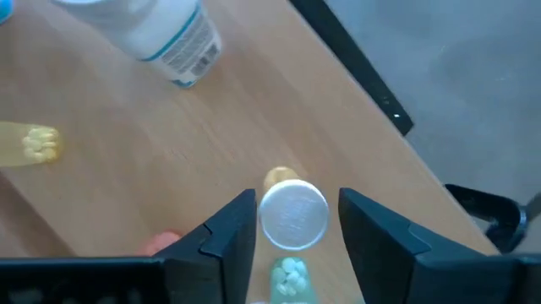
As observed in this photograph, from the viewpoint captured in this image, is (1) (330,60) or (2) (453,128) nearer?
(1) (330,60)

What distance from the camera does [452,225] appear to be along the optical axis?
16.6cm

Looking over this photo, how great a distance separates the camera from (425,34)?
1160 mm

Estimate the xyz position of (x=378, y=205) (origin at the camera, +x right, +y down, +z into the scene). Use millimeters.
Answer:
(33, 17, 89)

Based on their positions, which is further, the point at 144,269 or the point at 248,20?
the point at 248,20

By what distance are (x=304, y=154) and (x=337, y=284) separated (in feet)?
0.27

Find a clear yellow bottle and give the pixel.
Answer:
(293, 214)

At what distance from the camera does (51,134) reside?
15.9 cm

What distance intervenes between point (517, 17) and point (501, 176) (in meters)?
0.68

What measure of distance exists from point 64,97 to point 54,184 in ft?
0.17

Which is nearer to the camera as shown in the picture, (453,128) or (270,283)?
(270,283)

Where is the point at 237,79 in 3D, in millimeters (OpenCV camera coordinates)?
(-22, -43, 162)

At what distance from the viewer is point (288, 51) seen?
0.532ft

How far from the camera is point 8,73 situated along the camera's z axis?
0.523ft

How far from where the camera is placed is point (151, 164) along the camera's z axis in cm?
16.2

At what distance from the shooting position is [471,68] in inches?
45.94

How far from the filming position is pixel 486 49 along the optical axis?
3.824ft
